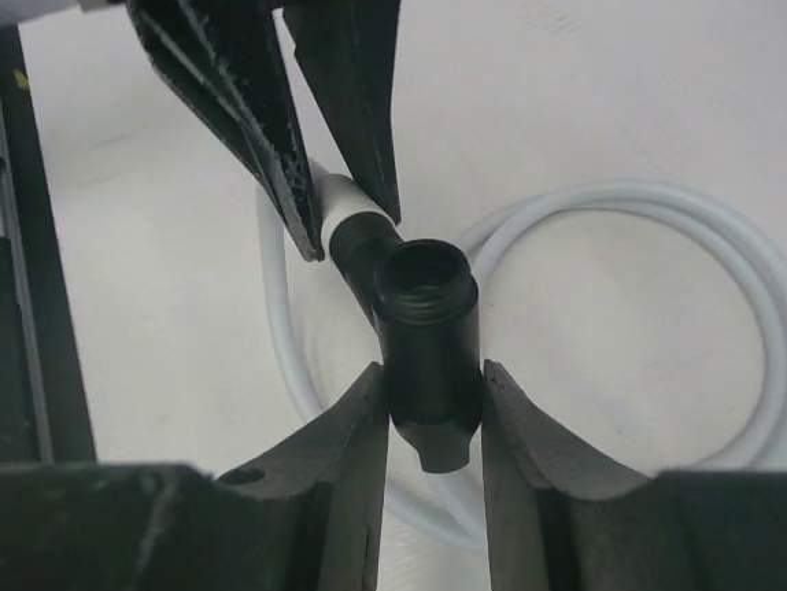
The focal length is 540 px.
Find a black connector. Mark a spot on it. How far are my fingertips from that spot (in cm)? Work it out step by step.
Where the fingertips would meet: at (435, 374), depth: about 14.9 cm
Black connector: at (416, 290), depth: about 11.9 cm
Forward = object depth - fingertip depth = 11.9 - 14.9 = -3.0 cm
Right of the fingertips: about -0.4 cm
Down from the fingertips: about -2.2 cm
Distance = sqrt(forward^2 + right^2 + down^2) = sqrt((-3.0)^2 + (-0.4)^2 + (-2.2)^2) = 3.7 cm
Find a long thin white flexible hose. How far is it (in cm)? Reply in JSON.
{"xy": [775, 435], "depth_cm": 31.4}
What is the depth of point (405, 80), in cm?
47.9
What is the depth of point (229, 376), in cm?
35.9
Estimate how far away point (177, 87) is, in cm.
16.3
